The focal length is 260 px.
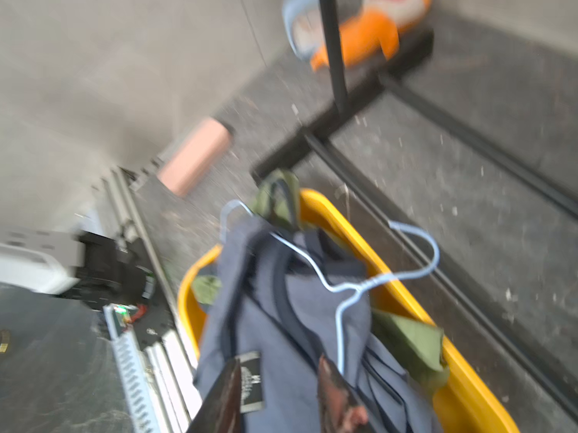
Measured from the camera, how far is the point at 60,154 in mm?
538

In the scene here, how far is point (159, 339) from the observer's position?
41.1 centimetres

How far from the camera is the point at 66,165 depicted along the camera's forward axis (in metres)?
0.56

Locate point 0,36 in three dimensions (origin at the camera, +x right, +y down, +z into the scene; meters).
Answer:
(-0.449, -0.261, 0.397)

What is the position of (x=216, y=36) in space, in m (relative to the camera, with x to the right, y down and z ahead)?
(-0.162, -0.371, 0.578)

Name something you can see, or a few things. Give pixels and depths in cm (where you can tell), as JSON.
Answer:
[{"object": "pale blue wire hanger", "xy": [357, 288]}, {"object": "yellow bin", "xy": [462, 392], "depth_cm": 26.4}]

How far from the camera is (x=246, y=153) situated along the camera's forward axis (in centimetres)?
52.0

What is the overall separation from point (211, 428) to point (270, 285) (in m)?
0.21

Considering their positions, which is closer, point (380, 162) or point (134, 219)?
point (380, 162)

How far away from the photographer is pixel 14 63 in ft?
1.39

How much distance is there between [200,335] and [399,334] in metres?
0.25

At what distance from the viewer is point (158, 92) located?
57.6cm

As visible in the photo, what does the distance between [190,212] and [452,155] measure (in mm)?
456

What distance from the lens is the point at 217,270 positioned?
35.4cm

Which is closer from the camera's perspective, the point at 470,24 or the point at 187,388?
the point at 187,388

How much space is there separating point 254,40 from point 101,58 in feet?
1.07

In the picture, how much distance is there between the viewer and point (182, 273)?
456 millimetres

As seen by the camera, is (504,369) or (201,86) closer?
(504,369)
